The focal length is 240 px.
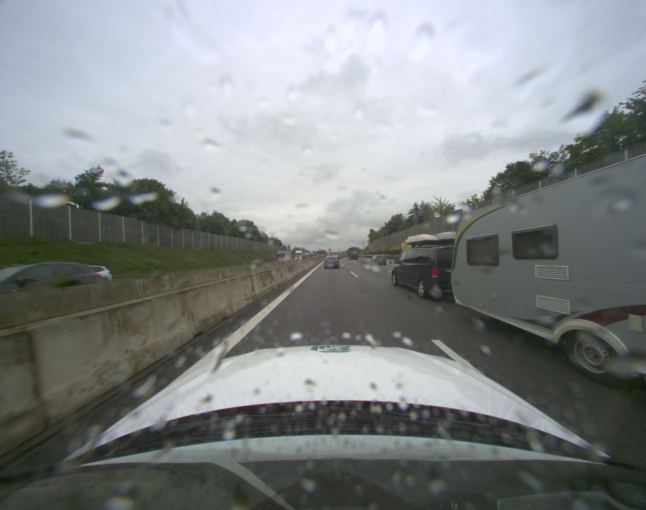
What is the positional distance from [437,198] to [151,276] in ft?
194

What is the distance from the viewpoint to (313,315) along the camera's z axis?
6.09 m

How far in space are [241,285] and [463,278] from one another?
6150 millimetres

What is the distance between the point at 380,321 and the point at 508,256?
2759 mm

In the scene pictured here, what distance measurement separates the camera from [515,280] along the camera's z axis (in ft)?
12.8

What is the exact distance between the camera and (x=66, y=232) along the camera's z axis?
3123cm

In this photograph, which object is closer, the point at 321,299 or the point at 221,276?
the point at 321,299

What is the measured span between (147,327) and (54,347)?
3.76 feet

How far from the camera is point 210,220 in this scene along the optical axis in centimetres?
7269

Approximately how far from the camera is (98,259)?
30702 millimetres

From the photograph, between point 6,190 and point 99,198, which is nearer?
point 6,190

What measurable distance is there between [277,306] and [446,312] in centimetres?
469

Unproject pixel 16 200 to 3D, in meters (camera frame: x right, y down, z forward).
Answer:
(-33.97, -5.77, 26.41)

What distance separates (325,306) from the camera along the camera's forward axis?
7200 mm

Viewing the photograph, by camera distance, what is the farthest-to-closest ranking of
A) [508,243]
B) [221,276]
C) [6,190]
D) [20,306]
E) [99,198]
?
[99,198] > [6,190] > [221,276] > [20,306] > [508,243]

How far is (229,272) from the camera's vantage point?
16064mm

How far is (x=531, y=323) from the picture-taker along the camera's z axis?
3.64 m

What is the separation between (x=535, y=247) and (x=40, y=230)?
44.6m

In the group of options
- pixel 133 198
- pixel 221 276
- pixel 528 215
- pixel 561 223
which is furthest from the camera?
pixel 133 198

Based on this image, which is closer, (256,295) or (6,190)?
(256,295)

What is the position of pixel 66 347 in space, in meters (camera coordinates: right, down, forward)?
(-2.64, 0.93, 2.44)

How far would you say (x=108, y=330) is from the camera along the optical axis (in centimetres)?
291

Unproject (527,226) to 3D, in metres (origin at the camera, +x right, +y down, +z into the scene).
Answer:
(3.05, -0.41, 3.69)
